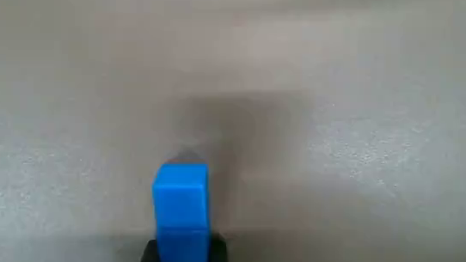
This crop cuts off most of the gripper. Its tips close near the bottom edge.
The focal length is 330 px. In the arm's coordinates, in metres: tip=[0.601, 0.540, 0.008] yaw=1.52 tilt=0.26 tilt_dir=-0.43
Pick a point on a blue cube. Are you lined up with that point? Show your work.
Blue cube: pixel (180, 198)
Where the gripper would land: (188, 254)
Gap right in the image ≈ 0.001 m
Gap up in the image ≈ 0.041 m
Image right, in the arm's axes = (cos(yaw), sin(yaw)) = (cos(1.52), sin(1.52)) = (0.051, 0.999)
Image up, in the arm's axes = (-sin(yaw), cos(yaw)) = (-0.999, 0.051)
Move = gap right · image right + gap up · image up = 0.001 · (0.051, 0.999) + 0.041 · (-0.999, 0.051) = (-0.041, 0.003) m
New position = tip + move = (0.601, 0.540) + (-0.041, 0.003) = (0.560, 0.543) m
Length of the move = √((-0.041)² + 0.003²) = 0.041 m
Lined up (within 0.02 m)? 0.041 ≥ 0.02, so no
